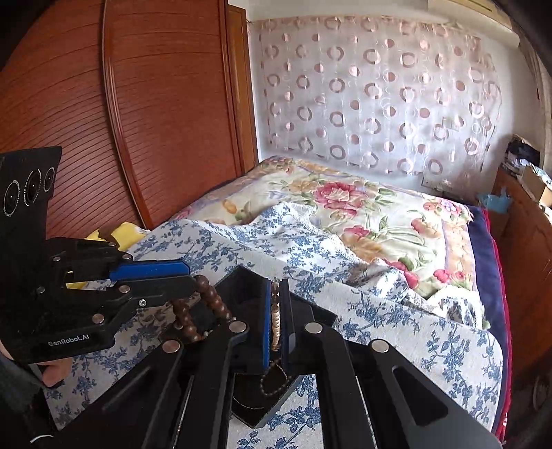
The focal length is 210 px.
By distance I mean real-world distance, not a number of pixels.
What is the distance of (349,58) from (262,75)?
2.933 ft

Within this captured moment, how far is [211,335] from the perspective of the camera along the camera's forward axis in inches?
2.85

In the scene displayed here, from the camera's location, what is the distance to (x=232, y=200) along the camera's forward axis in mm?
957

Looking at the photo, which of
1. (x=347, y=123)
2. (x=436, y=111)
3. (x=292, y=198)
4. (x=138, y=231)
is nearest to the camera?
(x=138, y=231)

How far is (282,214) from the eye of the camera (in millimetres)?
862

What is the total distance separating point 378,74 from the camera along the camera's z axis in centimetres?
122.6

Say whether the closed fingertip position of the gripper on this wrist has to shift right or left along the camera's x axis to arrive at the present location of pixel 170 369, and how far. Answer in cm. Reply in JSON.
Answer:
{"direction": "left", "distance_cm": 3.6}

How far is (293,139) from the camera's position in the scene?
2004mm

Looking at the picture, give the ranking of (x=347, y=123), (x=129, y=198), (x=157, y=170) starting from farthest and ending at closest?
1. (x=347, y=123)
2. (x=157, y=170)
3. (x=129, y=198)

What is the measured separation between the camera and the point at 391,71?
1.150 m

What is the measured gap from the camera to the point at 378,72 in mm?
1215

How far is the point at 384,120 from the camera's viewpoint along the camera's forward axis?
144.8 centimetres

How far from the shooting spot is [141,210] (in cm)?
82.1

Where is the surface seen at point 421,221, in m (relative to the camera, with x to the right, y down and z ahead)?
(0.692, -0.056, 0.827)

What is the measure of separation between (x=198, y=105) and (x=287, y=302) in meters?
1.135

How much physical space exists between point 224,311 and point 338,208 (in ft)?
2.899

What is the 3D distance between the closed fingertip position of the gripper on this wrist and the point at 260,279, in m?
0.099

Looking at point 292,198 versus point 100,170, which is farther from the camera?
point 292,198

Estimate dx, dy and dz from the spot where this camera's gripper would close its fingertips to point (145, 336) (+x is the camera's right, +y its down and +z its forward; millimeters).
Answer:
(-175, 103, 95)

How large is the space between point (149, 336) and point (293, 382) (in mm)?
202

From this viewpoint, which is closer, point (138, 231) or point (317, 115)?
point (138, 231)

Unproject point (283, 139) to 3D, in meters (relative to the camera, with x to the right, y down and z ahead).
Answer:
(0.094, -0.974, 2.057)

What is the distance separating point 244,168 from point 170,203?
0.600 meters

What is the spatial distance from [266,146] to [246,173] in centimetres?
109.4

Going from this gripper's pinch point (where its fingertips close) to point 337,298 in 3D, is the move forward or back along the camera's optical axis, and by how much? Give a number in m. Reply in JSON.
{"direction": "forward", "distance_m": 0.131}

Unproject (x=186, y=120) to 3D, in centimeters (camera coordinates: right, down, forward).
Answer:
(-43.7, -56.0, 88.2)

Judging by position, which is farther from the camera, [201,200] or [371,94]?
[371,94]
